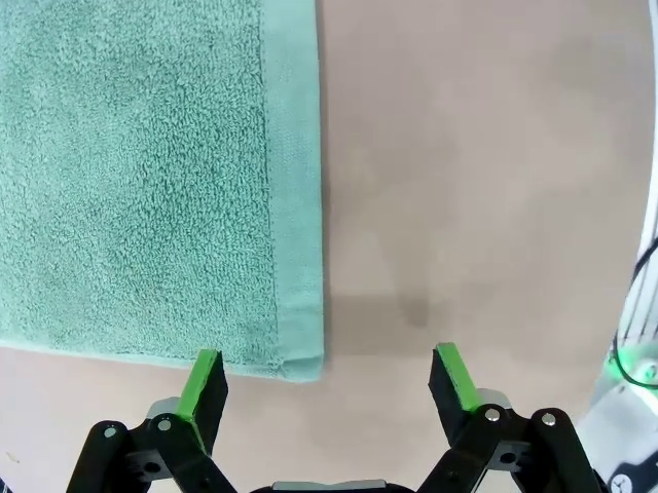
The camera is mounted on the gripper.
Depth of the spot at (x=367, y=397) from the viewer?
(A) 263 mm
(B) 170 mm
B
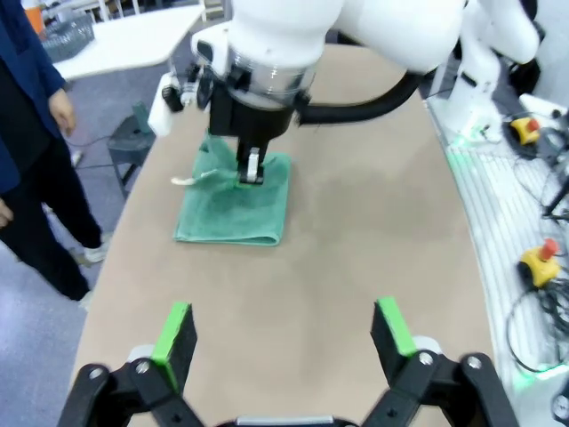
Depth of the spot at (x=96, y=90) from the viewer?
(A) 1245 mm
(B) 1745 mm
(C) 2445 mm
C
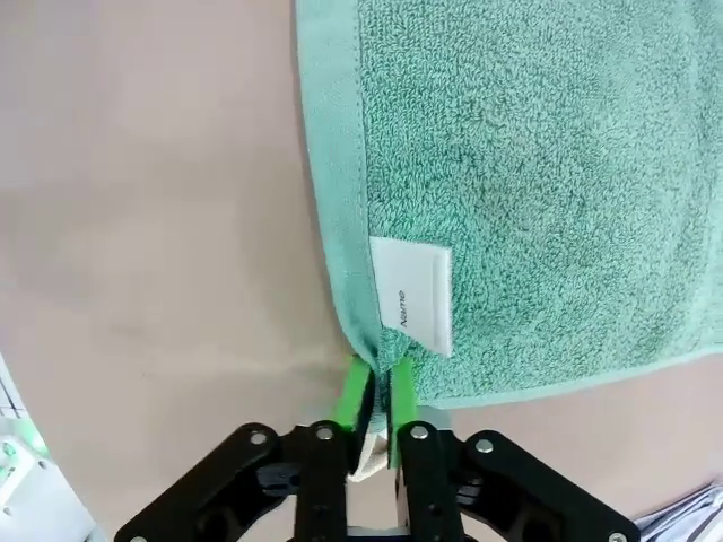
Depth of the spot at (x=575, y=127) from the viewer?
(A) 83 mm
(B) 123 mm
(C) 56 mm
B
